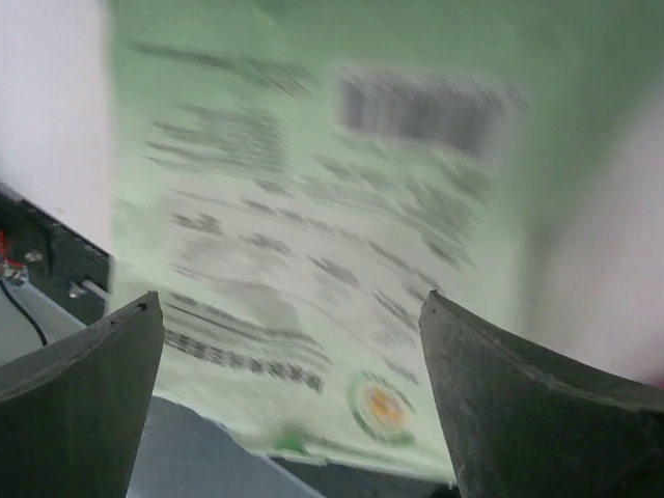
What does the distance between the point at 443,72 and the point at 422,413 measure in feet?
0.534

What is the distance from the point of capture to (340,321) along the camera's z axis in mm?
239

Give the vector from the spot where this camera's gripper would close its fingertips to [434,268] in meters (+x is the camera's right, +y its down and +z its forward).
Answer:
(0.057, -0.009, 0.049)

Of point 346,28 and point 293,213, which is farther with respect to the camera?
point 293,213

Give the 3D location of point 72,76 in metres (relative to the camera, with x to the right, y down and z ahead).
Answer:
(-0.187, -0.124, 0.305)

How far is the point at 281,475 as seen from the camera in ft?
1.411

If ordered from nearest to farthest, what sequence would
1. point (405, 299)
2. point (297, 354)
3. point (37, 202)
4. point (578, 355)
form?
point (405, 299) → point (578, 355) → point (297, 354) → point (37, 202)

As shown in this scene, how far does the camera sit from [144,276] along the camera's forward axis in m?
0.295

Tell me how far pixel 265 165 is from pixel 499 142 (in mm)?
105

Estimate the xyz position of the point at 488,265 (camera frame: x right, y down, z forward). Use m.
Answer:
(0.063, 0.007, 0.188)

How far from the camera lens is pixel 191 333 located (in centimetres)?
29.7

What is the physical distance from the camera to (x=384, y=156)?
198mm

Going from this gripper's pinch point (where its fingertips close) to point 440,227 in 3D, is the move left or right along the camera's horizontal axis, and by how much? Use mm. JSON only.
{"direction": "right", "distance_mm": 59}

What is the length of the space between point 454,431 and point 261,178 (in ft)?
0.480

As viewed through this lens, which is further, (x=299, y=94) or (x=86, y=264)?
(x=86, y=264)

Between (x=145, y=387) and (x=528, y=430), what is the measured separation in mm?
99

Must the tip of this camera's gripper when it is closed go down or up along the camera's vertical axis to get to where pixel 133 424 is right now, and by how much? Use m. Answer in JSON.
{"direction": "down", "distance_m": 0.030}

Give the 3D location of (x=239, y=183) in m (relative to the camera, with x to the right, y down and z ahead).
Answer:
(-0.047, -0.033, 0.224)

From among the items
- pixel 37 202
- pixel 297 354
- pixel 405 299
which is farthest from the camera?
pixel 37 202

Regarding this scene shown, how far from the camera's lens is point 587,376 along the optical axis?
86 mm

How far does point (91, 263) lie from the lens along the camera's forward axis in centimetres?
40.7

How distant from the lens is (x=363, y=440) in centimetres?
27.7

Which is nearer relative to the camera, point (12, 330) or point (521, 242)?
point (521, 242)

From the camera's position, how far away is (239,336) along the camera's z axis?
290 mm

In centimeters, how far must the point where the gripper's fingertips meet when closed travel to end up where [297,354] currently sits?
13.6

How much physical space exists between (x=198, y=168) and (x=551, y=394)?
19.6cm

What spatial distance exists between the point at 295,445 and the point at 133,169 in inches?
8.22
